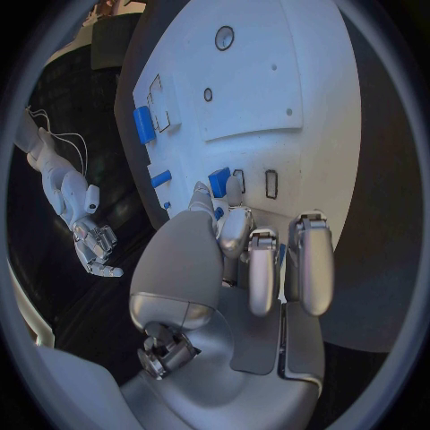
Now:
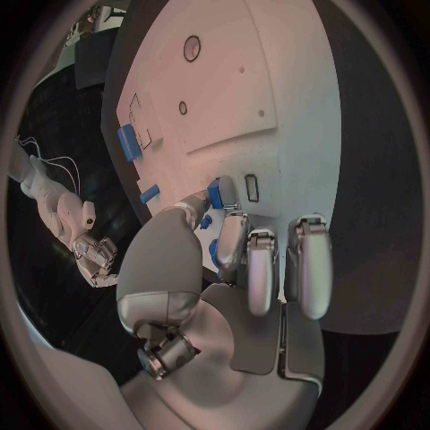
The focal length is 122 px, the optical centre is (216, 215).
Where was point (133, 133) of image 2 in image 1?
[149, 115]
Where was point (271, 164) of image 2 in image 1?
[293, 163]
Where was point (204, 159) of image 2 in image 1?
[224, 149]
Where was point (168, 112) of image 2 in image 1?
[191, 97]
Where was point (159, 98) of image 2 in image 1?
[183, 83]
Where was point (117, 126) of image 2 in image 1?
[133, 108]
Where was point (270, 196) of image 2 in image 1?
[289, 195]
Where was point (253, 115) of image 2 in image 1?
[281, 112]
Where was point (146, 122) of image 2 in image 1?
[166, 104]
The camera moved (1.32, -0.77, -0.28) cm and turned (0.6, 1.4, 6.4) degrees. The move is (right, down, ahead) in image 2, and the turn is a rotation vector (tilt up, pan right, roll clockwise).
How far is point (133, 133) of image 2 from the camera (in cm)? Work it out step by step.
Match in image 1: (149, 115)
Lens distortion: too large to triangulate
Depth ≈ 18.7 cm
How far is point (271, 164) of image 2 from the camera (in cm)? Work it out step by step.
Match in image 1: (293, 163)
Lens distortion: too large to triangulate
Depth ≈ 9.4 cm
